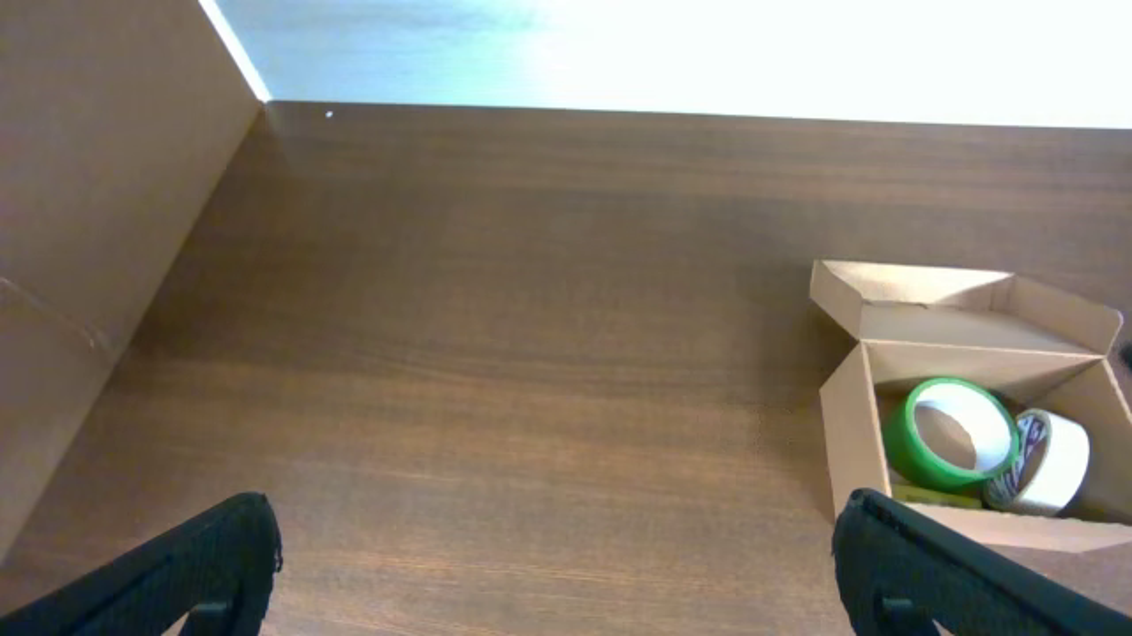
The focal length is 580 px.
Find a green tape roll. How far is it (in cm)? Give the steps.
Position in the image: (948, 396)
Edge pixels: (915, 483), (989, 393)
Size in pixels = sqrt((989 - 915)^2 + (483 - 393)^2) = 117 px
Physical size ≈ 10.3 cm
Distance from the camera = focal length * physical size / size in pixels = 580 * 10.3 / 117 = 51.1 cm
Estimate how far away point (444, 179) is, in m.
0.733
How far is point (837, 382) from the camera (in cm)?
52.1
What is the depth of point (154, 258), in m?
0.655
